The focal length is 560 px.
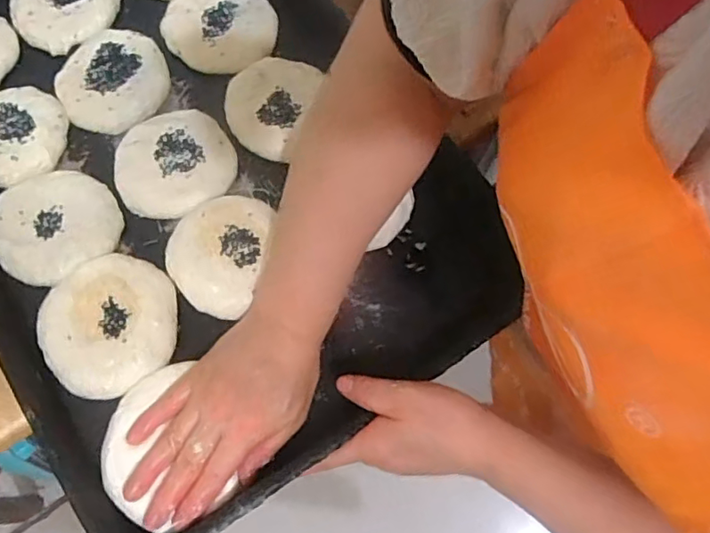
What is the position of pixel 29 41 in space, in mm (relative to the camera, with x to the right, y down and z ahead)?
(-327, -227, 546)

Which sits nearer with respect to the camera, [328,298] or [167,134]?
[328,298]

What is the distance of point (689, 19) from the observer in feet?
0.677

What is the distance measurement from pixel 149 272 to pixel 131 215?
0.224 ft

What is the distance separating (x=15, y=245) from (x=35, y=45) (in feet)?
0.749

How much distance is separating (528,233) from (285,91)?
1.055 ft

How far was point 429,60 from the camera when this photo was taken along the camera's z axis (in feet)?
0.948

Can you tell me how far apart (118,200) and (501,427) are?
0.376m

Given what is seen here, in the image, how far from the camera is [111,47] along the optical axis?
53.7cm

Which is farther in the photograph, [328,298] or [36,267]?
[36,267]

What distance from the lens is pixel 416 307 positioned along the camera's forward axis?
48.5 cm

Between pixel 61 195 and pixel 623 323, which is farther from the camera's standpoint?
pixel 61 195

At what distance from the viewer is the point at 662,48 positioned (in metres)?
0.217

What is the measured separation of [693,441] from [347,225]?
0.738 feet

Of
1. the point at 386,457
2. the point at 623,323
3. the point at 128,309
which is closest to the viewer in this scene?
the point at 623,323

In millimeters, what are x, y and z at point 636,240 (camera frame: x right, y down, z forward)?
(111, -10, 233)

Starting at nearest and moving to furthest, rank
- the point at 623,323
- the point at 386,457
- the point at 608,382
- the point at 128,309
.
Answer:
the point at 623,323
the point at 608,382
the point at 386,457
the point at 128,309

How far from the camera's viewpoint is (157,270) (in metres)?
0.471

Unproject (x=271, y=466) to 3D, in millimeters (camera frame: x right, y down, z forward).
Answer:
(-62, 147, 412)

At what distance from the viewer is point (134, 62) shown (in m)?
0.533

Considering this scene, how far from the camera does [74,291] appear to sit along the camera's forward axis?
447mm

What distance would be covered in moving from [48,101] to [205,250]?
0.222m

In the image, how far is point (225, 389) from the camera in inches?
15.76
